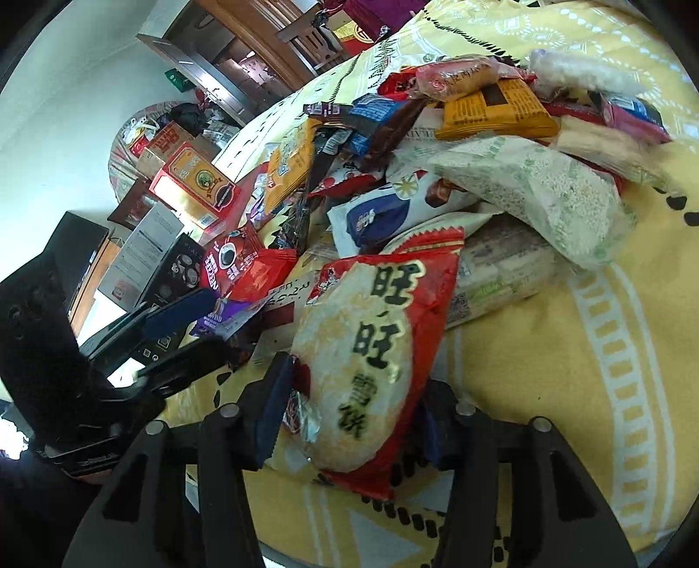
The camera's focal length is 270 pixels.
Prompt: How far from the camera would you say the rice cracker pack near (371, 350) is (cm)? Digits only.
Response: 8.1

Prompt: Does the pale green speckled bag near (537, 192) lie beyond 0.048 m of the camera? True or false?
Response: True.

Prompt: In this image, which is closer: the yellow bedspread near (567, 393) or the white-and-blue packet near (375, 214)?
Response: yellow bedspread

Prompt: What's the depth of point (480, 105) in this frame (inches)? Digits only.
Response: 4.8

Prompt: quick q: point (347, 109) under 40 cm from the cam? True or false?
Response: True.

